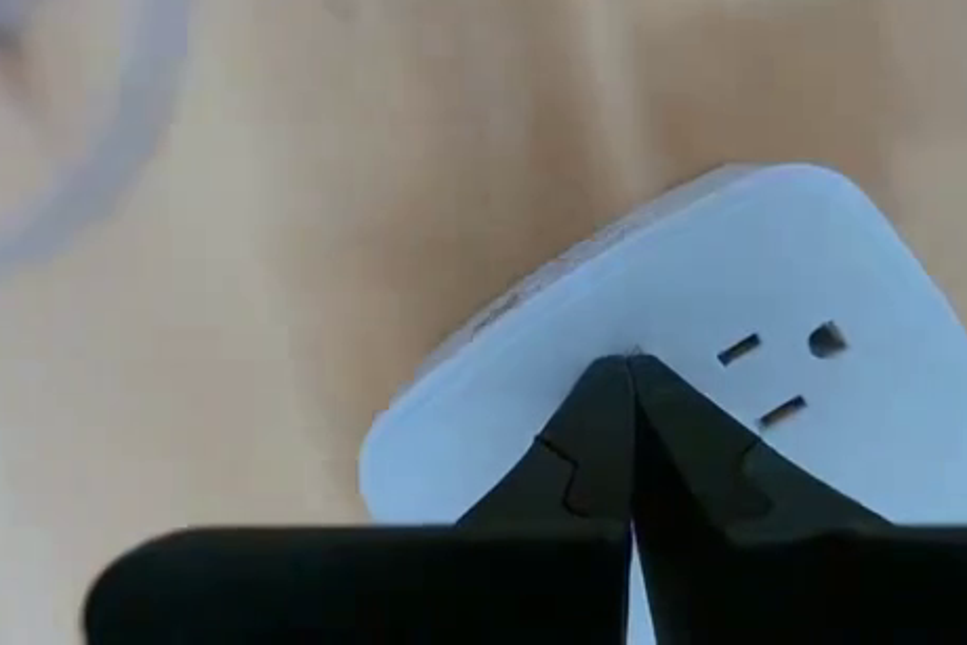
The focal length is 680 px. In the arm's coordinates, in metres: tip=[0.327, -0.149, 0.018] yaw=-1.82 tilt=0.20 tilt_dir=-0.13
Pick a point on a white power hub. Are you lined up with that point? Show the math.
White power hub: at (579, 299)
Spot straight below the gripper: (613, 326)
Offset right in the picture ~ -0.008 m
Offset up in the picture ~ 0.015 m
Picture right, in the arm's axes = (cos(yaw), sin(yaw)) = (cos(-1.82), sin(-1.82)) = (-0.247, -0.969)
Picture up, in the arm's axes = (-sin(yaw), cos(yaw)) = (0.969, -0.247)
Move = offset right * picture right + offset up * picture up = -0.008 * (-0.247, -0.969) + 0.015 * (0.969, -0.247) = (0.017, 0.004) m
New position = tip + move = (0.327, -0.149) + (0.017, 0.004) = (0.344, -0.145) m
Length of the move = sqrt(0.017**2 + 0.004**2) = 0.017 m
Lined up (within 0.02 m)? 0.017 < 0.02, so yes
